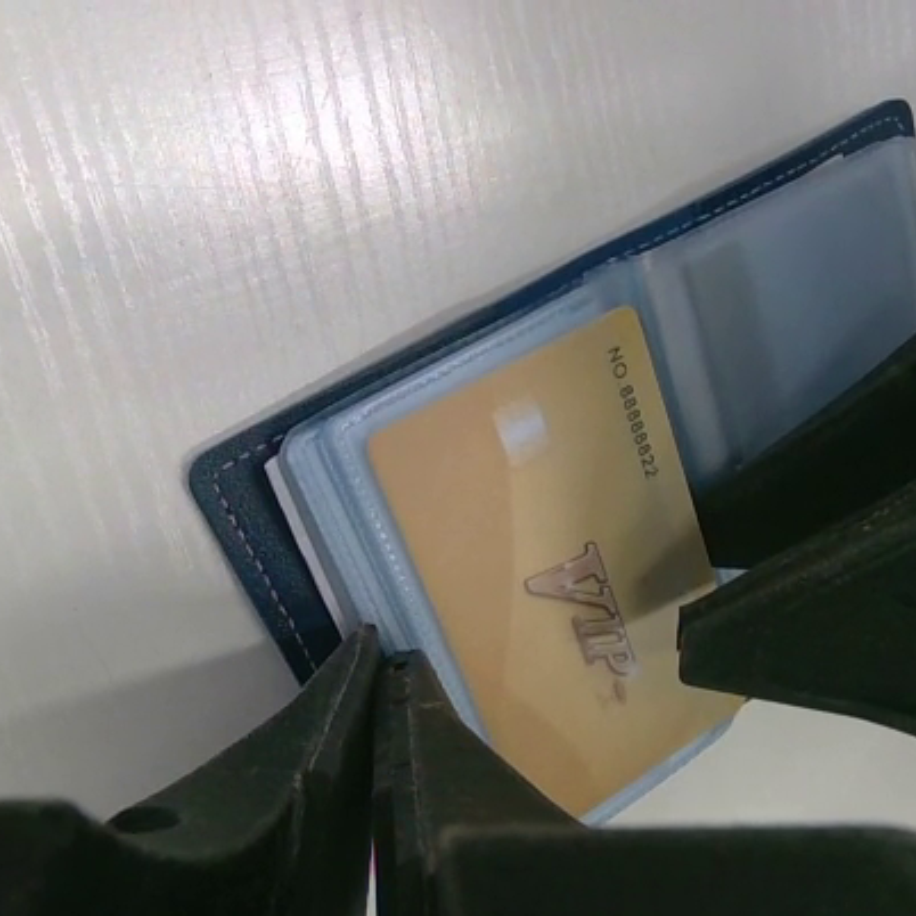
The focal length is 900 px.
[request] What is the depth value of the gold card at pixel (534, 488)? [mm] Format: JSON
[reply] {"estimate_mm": 152}
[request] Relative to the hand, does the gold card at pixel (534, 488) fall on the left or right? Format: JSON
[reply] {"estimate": "right"}
